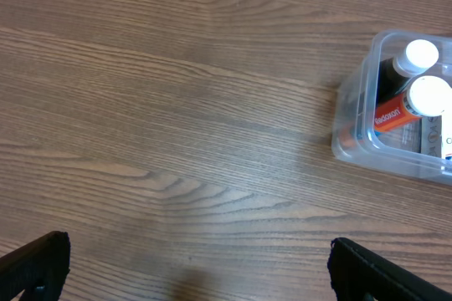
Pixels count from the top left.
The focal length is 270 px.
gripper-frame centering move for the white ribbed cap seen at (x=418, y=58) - 20 cm right, then 4 cm up.
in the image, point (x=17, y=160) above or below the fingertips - Above.
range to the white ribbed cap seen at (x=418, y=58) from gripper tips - 28 cm.
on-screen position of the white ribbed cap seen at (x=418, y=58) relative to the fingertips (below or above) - Above.
